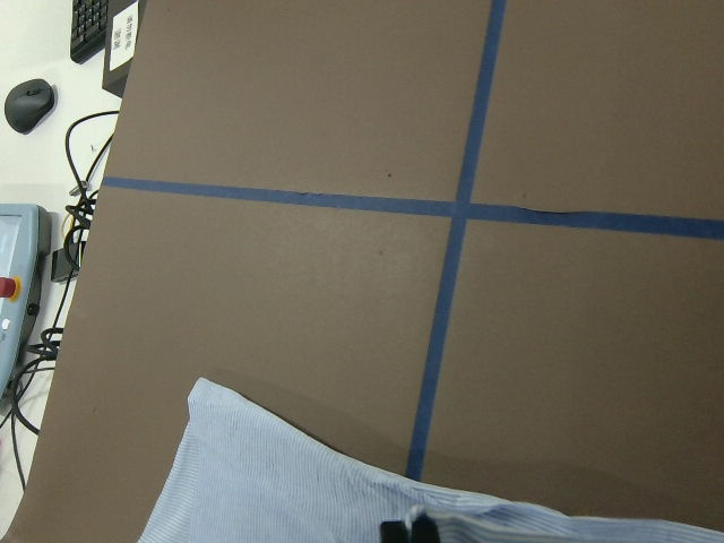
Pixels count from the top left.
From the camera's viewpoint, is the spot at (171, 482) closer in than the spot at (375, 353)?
No.
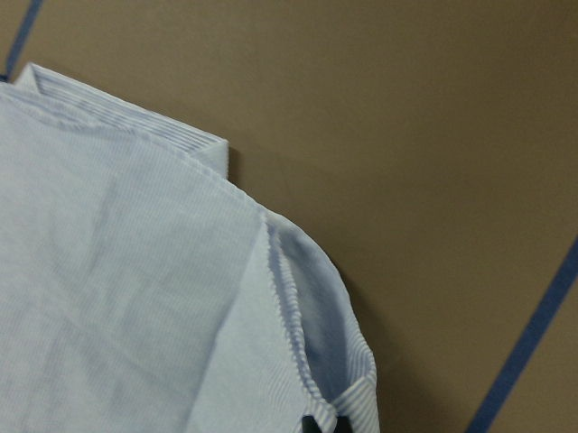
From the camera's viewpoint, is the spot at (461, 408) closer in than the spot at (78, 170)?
Yes.
